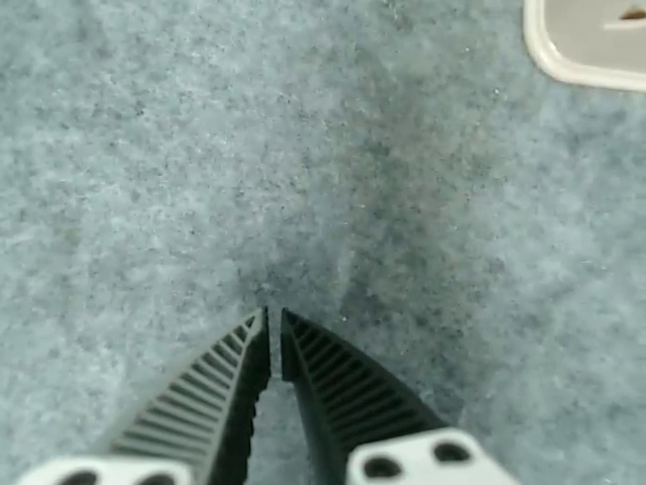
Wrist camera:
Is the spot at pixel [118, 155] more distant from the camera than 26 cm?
No.
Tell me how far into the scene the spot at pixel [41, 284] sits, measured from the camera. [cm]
16.7 cm.
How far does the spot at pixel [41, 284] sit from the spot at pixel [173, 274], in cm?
4.7 cm.
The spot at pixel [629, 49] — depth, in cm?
15.9 cm.
